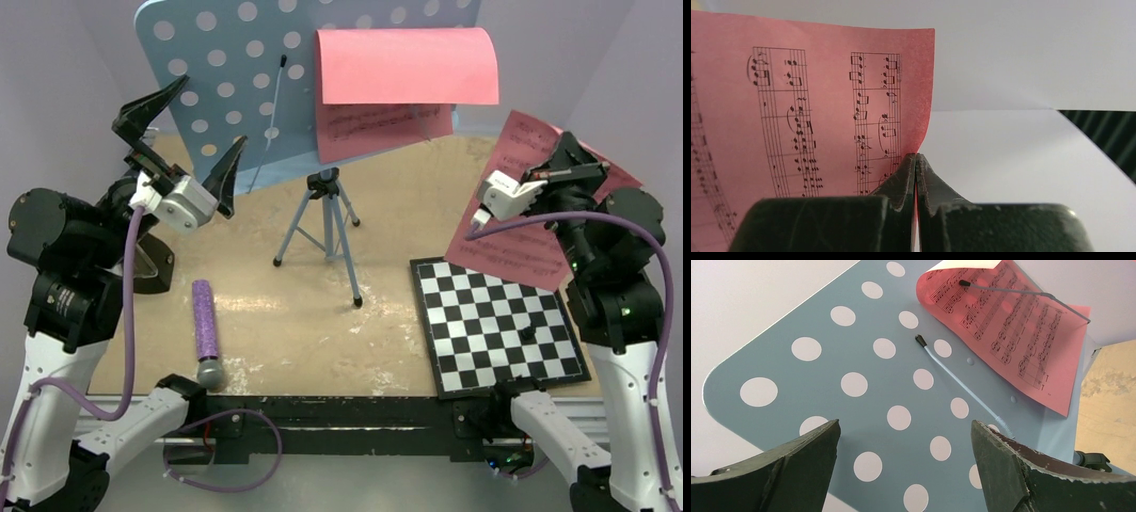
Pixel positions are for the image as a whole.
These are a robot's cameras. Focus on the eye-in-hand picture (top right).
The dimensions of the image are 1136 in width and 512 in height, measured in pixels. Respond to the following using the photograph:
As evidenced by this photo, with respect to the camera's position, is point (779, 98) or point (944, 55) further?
point (944, 55)

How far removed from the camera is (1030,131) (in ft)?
2.15

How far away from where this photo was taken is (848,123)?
135 mm

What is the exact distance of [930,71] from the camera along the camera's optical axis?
140 mm

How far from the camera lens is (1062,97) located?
72.0cm

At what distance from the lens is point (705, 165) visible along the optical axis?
11.9cm

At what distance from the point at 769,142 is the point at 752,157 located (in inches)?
0.50

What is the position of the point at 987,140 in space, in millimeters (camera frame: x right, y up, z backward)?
(187, -31, -614)

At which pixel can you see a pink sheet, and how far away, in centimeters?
(822, 105), 12.9 centimeters

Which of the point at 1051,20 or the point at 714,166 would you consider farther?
the point at 1051,20

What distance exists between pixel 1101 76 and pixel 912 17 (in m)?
0.59

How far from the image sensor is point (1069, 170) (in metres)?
0.55

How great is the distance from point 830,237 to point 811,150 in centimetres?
11.4

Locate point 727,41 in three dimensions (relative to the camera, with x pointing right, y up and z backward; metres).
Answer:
(-0.092, 0.043, -0.109)

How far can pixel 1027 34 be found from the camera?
0.59m

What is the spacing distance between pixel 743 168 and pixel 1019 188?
0.51 m

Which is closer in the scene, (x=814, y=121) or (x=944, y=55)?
(x=814, y=121)

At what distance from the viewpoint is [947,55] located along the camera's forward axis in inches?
24.36
